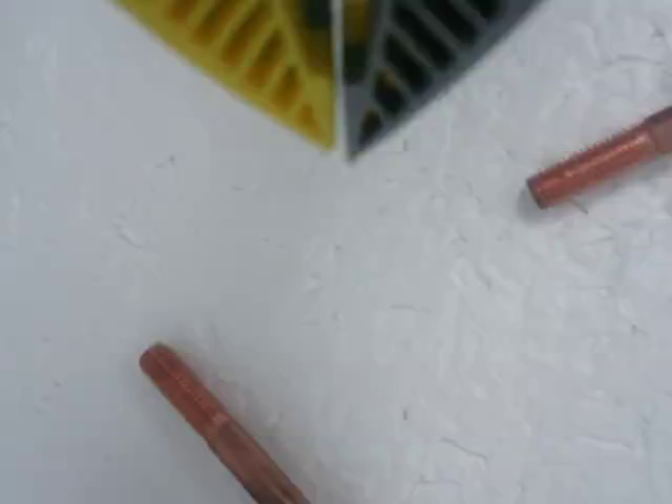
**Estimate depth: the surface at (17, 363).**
Along the camera's viewing axis, the surface at (17, 363) is 8.4 inches out.

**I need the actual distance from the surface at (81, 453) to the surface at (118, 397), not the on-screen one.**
The estimated distance from the surface at (118, 397) to the surface at (81, 453) is 1.1 inches.

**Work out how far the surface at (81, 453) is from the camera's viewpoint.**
The surface at (81, 453) lies at roughly 8.6 inches from the camera.

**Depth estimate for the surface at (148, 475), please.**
Along the camera's viewing axis, the surface at (148, 475) is 8.7 inches out.

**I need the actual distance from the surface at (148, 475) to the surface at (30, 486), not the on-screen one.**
The segment joining the surface at (148, 475) and the surface at (30, 486) has a length of 2.0 inches.

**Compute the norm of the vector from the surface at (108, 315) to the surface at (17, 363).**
The Euclidean distance from the surface at (108, 315) to the surface at (17, 363) measures 1.7 inches.

